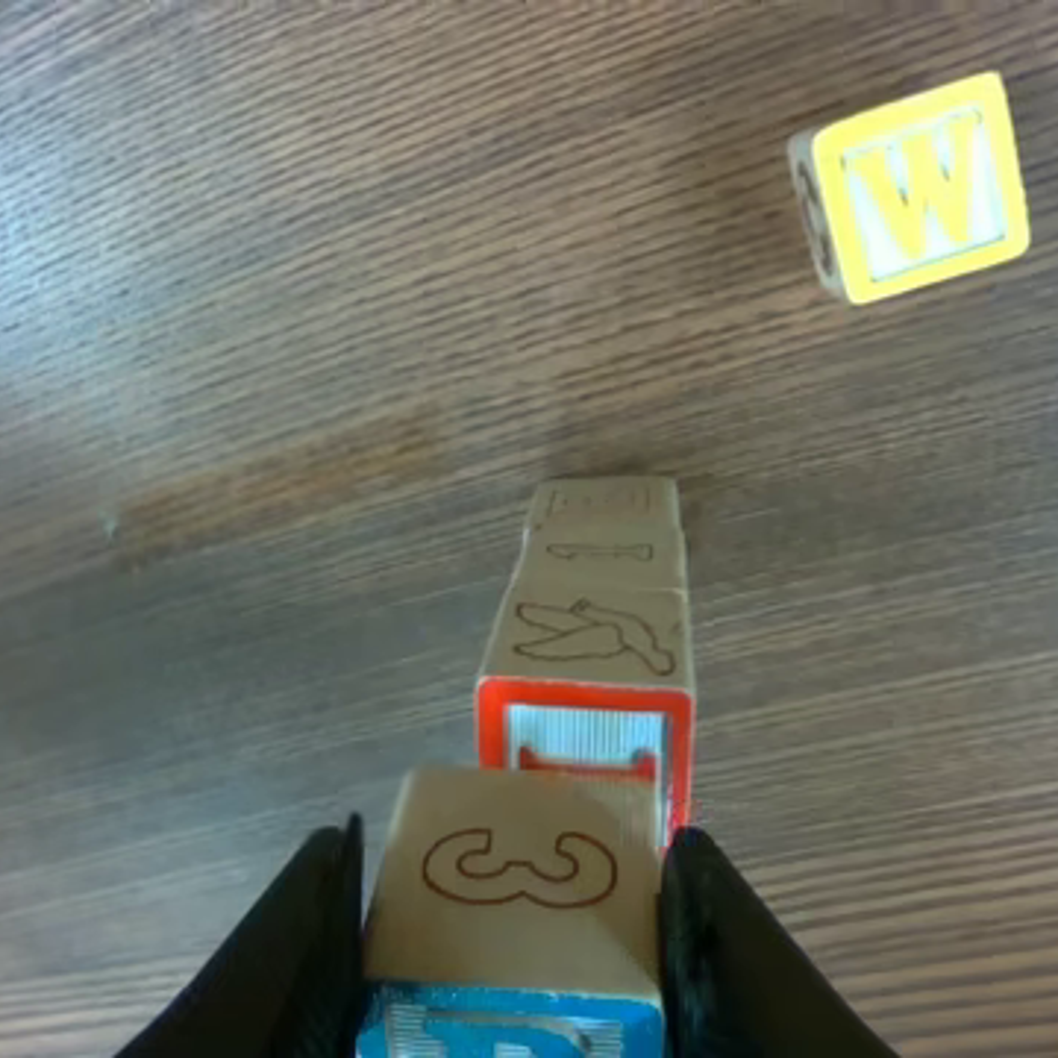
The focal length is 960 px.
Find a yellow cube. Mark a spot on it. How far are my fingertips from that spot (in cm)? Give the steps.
Where the fingertips would meet: at (514, 877), depth ≈ 9.5 cm
Yellow cube: at (909, 171), depth ≈ 15.5 cm
Forward = object depth − fingertip depth = 15.5 − 9.5 = 6.0 cm
Right of the fingertips ≈ 6.4 cm
Down from the fingertips ≈ -9.3 cm
Straight-line distance = √(forward² + right² + down²) = √(6.0² + 6.4² + (-9.3)²) = 12.8 cm
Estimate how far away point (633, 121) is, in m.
0.185
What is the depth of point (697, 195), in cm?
18.8
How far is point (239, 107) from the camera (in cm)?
19.4
